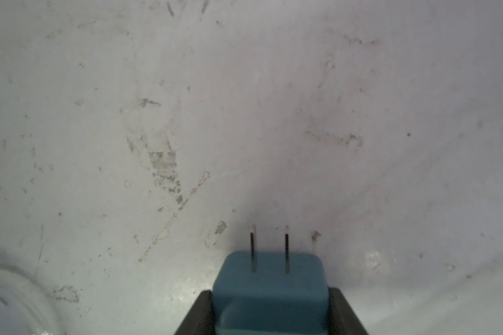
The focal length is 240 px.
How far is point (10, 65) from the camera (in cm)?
10.7
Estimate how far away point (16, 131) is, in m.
0.112
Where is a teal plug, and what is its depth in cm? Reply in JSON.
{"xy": [270, 292], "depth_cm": 8.2}
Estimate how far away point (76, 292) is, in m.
0.121
